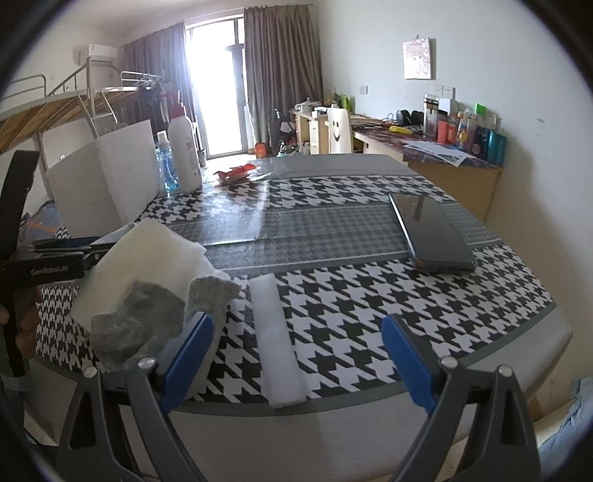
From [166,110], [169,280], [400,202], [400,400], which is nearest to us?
[400,400]

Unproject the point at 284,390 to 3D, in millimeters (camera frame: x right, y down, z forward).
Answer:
(-7, 78, 113)

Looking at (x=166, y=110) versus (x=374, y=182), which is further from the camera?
(x=166, y=110)

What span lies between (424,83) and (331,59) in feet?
6.931

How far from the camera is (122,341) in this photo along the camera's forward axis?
10.6 cm

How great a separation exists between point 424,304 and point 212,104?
4.087 metres

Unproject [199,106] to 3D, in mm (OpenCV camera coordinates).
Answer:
(-1591, -2397, 2928)

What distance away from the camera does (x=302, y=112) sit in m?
2.299

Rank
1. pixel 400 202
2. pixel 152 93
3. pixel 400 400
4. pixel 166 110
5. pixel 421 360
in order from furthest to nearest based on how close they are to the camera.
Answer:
pixel 166 110 > pixel 152 93 > pixel 400 202 > pixel 400 400 > pixel 421 360

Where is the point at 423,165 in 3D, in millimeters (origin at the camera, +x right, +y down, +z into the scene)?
(374, -256, 561)

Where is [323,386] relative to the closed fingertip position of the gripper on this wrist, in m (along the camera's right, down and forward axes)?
(0.015, 0.045, -0.008)

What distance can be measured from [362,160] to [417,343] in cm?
49.5

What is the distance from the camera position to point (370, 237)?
0.793 ft

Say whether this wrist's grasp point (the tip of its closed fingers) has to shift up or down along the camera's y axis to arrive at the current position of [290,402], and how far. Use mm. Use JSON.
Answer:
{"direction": "down", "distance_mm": 47}

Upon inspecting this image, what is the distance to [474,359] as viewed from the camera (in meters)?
0.116

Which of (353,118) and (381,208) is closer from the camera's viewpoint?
(381,208)

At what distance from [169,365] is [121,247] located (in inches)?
5.42

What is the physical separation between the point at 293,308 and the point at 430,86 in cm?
148.3

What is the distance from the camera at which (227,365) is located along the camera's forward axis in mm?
134

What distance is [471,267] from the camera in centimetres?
17.8

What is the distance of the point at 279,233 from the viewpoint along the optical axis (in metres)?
0.254

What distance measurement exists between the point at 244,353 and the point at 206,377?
0.104 feet

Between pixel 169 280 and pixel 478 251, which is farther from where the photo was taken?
pixel 478 251

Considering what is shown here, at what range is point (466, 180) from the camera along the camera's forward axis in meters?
0.631

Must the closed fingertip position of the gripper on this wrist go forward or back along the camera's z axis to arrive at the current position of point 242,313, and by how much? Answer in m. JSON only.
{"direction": "forward", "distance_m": 0.041}

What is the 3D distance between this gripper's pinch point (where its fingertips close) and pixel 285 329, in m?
0.025

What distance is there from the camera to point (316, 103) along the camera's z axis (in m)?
2.502
